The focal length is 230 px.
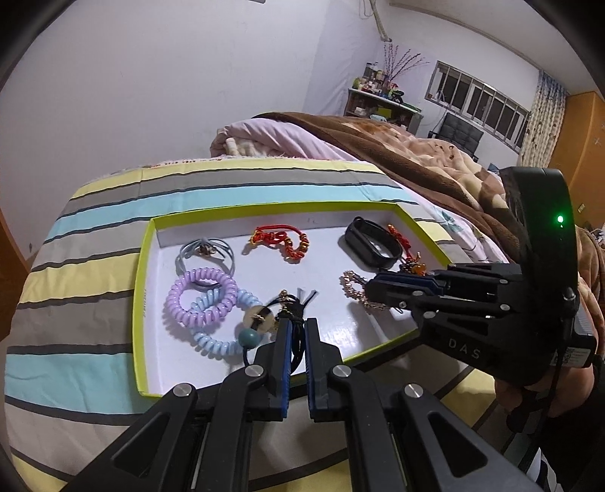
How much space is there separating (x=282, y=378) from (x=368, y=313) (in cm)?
12.6

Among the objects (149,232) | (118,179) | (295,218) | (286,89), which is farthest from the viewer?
(286,89)

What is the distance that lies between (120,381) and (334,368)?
0.14 meters

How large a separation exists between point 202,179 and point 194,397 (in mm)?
297

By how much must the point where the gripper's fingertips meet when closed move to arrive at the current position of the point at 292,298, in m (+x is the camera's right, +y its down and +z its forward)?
(-0.006, -0.009, 0.046)

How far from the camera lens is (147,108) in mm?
732

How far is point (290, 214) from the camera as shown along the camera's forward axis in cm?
22.9

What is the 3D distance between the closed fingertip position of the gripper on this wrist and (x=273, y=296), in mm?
56

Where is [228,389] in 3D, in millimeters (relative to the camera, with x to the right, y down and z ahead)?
(-24, 42, 68)

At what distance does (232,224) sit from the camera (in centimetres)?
21.0

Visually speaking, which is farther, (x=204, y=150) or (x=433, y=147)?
(x=204, y=150)

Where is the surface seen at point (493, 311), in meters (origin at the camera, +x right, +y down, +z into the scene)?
(0.111, 0.027, 0.097)

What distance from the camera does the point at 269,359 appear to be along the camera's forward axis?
0.300 ft

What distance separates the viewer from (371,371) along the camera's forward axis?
15.1cm

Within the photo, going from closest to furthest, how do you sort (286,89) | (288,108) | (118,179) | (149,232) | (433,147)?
(149,232) < (118,179) < (433,147) < (286,89) < (288,108)

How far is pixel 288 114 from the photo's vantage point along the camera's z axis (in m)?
0.61

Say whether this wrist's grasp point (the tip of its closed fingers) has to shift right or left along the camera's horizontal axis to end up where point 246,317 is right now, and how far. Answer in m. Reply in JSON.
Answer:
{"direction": "left", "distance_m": 0.035}

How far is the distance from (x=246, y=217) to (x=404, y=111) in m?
2.46

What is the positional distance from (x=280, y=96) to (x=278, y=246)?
1607mm

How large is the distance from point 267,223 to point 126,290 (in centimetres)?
14.7

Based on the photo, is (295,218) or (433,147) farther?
(433,147)

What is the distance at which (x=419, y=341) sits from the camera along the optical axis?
176 millimetres

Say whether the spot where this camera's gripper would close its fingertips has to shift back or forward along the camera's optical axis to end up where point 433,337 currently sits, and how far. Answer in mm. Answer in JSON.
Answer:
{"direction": "back", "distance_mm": 24}

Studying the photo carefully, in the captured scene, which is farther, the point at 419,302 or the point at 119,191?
the point at 119,191

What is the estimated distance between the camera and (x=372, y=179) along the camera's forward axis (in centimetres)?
39.0

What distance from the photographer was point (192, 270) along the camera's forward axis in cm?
16.7

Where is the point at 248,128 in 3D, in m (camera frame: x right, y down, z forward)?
(-0.145, -0.381, 0.564)
